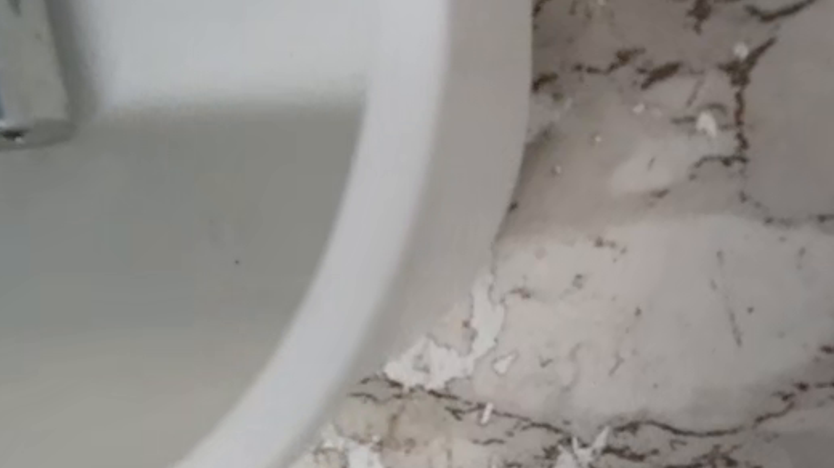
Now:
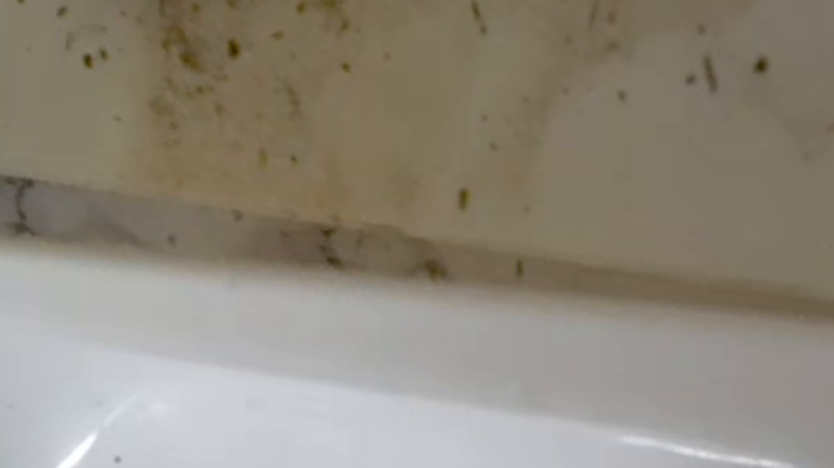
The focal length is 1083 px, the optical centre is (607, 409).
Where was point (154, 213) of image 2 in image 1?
out of view
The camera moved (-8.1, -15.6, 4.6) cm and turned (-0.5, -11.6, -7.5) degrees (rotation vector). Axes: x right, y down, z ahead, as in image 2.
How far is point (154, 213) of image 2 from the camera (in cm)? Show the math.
Same point in image 1: out of view, so can't triangulate
Depth by eye: about 14.7 cm
